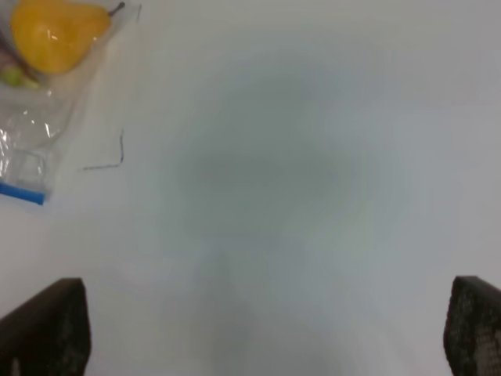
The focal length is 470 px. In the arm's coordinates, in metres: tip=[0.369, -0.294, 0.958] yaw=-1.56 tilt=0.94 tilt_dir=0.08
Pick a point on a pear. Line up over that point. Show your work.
Pear: pixel (55, 33)
Where the gripper would land: below the image
Gap right in the image ≈ -0.199 m
Gap up in the image ≈ 0.320 m
Image right, in the arm's axes = (cos(yaw), sin(yaw)) = (cos(-1.56), sin(-1.56)) = (0.011, -1.000)
Image up, in the arm's axes = (-sin(yaw), cos(yaw)) = (1.000, 0.011)
Move = gap right * image right + gap up * image up = -0.199 * (0.011, -1.000) + 0.320 * (1.000, 0.011) = (0.318, 0.203) m
Target = tip + move = (0.369, -0.294) + (0.318, 0.203) = (0.687, -0.091) m
Length of the move = sqrt(0.318^2 + 0.203^2) = 0.377 m
Lined up to begin with (within 0.02 m)? 0.377 >= 0.02, so no
